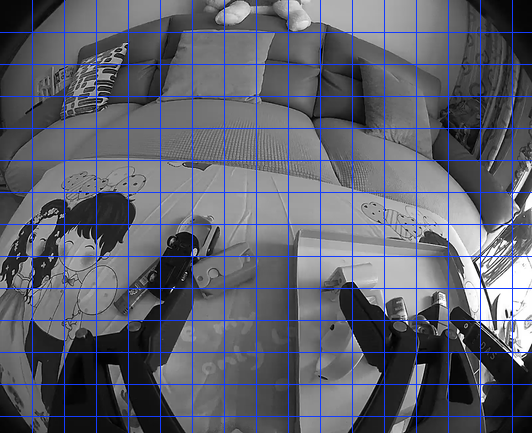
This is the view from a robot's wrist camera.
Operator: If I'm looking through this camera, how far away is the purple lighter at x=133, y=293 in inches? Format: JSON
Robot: {"value_in": 7}
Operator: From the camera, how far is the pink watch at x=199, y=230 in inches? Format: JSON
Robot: {"value_in": 10}
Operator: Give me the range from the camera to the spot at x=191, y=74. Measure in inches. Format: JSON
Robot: {"value_in": 22}
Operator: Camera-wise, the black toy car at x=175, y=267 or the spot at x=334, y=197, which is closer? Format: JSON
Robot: {"value": "black toy car at x=175, y=267"}
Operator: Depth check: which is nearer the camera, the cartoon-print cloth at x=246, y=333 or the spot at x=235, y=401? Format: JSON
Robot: {"value": "spot at x=235, y=401"}
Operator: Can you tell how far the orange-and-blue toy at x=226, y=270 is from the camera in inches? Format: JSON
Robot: {"value_in": 8}
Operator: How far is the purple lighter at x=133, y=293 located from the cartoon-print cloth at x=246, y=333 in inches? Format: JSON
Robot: {"value_in": 5}
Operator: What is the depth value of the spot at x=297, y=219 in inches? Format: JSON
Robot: {"value_in": 11}
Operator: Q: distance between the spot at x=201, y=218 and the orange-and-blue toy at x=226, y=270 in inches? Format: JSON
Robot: {"value_in": 3}
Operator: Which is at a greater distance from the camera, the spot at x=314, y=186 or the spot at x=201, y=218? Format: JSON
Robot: {"value": "spot at x=314, y=186"}
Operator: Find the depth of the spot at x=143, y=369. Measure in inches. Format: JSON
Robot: {"value_in": 2}
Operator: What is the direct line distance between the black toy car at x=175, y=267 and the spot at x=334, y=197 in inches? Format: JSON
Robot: {"value_in": 11}
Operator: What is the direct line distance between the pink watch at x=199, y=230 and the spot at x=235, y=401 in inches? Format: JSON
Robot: {"value_in": 8}
